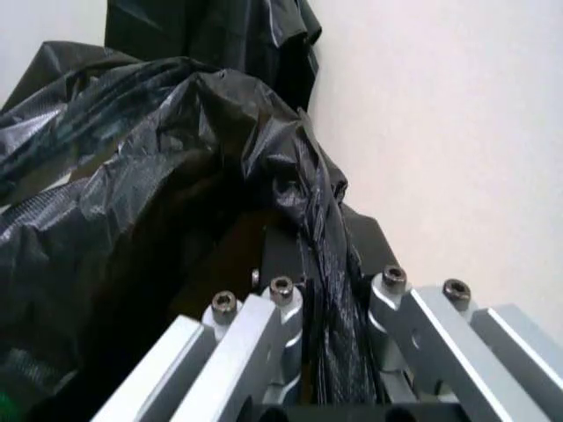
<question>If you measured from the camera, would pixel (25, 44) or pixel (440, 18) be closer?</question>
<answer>pixel (440, 18)</answer>
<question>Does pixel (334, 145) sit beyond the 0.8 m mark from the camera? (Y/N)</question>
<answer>N</answer>
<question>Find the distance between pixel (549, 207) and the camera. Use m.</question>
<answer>about 0.318 m</answer>
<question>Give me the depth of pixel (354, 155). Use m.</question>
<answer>about 0.382 m</answer>
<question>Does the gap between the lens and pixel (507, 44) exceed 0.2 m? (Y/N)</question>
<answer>Y</answer>
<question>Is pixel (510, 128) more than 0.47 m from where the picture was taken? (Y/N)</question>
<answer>N</answer>
